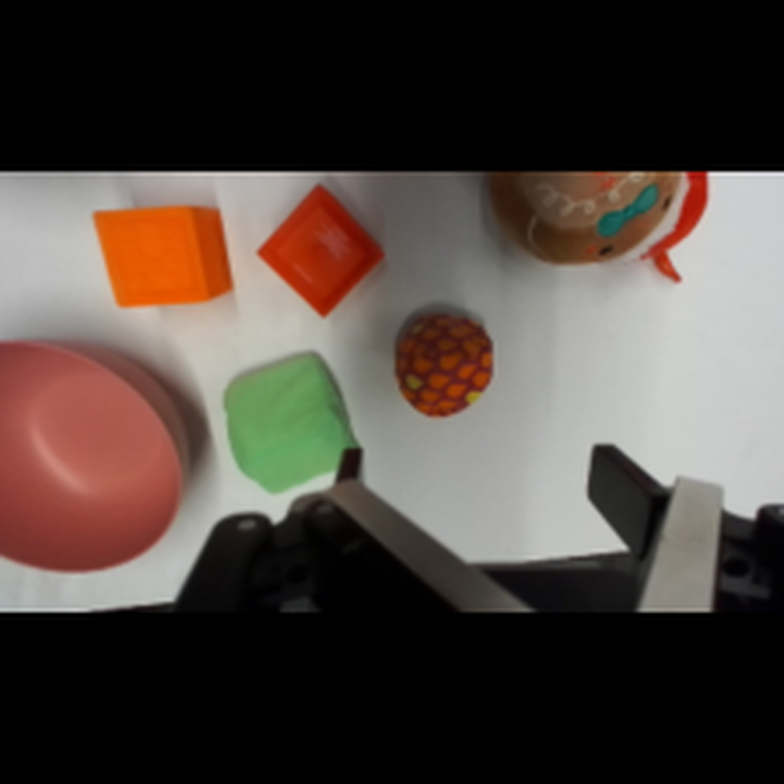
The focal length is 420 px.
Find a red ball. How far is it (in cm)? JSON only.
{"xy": [442, 362], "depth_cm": 26.7}
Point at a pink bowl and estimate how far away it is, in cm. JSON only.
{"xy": [78, 456], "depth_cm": 33.9}
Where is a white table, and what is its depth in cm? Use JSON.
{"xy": [544, 404], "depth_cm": 34.3}
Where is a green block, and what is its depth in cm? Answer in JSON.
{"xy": [288, 421], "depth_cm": 30.1}
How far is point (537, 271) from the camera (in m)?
0.308
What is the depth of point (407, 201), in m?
0.289
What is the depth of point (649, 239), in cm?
24.3
